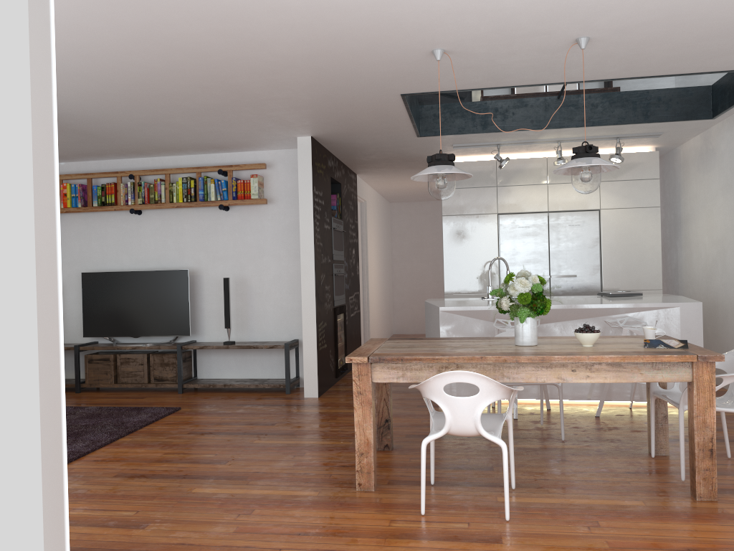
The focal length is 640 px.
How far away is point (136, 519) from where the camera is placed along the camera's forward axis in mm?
3129

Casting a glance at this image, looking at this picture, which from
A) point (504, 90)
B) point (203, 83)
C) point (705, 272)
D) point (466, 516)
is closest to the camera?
point (466, 516)

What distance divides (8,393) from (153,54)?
265 centimetres

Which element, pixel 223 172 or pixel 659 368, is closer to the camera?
pixel 659 368

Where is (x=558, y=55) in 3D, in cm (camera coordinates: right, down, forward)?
(120, -137, 397)

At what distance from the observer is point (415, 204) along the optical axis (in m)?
12.1

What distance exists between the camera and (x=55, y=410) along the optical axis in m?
1.72

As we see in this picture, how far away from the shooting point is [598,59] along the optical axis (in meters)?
4.07

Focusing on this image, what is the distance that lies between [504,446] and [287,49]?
2.51m

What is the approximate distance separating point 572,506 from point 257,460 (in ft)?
6.43

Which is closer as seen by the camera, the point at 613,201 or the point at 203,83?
the point at 203,83

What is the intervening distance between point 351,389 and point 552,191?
10.4 ft

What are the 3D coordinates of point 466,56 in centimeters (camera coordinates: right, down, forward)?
(62, -136, 393)

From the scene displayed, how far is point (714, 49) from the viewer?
3927 millimetres

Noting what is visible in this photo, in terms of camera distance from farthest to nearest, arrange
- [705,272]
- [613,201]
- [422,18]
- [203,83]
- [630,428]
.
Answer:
[613,201]
[705,272]
[630,428]
[203,83]
[422,18]

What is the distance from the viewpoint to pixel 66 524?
1.75 m

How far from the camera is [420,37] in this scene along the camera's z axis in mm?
3600

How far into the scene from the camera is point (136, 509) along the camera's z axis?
3.27 meters

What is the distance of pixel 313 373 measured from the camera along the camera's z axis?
6106mm

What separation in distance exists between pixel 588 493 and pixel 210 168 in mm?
4915

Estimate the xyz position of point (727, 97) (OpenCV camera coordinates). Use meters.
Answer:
(3.09, -1.52, 5.45)

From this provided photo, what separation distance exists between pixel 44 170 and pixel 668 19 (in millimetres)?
3219

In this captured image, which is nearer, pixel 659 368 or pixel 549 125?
pixel 659 368
